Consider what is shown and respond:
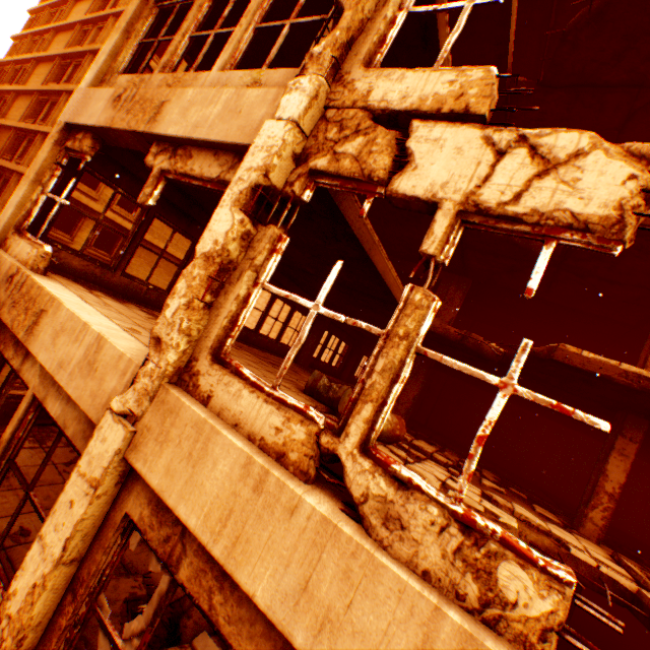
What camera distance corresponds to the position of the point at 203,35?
15.4 ft

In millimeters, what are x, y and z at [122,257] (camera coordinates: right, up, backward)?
(-4301, 1434, -6898)

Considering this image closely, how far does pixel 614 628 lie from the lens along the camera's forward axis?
142cm

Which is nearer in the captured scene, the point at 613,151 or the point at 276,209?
the point at 613,151

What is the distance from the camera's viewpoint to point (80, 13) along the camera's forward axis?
82.7 ft

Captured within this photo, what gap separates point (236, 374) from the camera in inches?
106

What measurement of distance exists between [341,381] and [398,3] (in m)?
15.3

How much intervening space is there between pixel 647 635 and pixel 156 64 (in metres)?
34.9

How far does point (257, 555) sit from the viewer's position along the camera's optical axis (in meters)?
2.00

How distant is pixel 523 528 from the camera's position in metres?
5.09

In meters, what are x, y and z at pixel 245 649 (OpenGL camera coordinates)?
(-0.49, -1.99, -2.00)

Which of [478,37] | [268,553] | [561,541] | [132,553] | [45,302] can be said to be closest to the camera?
[268,553]

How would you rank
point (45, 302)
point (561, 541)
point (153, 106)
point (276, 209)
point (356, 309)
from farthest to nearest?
point (356, 309) → point (561, 541) → point (153, 106) → point (45, 302) → point (276, 209)

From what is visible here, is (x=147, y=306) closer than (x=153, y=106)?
No

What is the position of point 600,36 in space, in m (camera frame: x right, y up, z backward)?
(5.30, 5.55, -6.24)

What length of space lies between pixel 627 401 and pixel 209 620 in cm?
806

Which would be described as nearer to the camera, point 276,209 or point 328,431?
point 328,431

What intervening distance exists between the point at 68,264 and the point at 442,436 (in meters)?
13.9

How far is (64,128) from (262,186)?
4.95 meters

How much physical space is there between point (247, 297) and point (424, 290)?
1.53m

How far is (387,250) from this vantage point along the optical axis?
1287 cm

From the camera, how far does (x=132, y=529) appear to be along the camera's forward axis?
2.71 m

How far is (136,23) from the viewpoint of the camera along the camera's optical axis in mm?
5652
